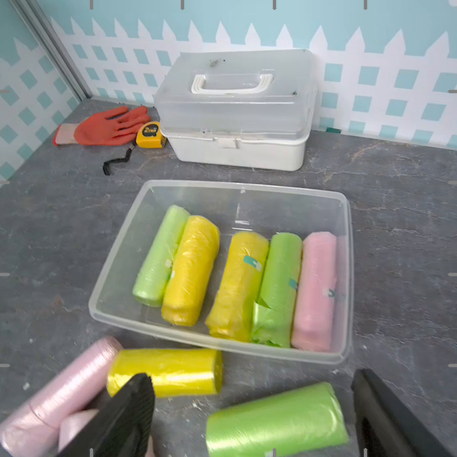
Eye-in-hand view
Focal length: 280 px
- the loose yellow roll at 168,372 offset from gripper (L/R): Left by 0.10 metres.
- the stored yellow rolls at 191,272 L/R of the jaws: Left.
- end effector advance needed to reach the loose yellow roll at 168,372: 0.16 metres.
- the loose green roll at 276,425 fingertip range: 0.23 metres.
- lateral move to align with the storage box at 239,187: Left by 0.02 metres.
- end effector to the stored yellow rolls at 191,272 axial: 0.26 metres.
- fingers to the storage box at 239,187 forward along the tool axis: 0.32 metres.
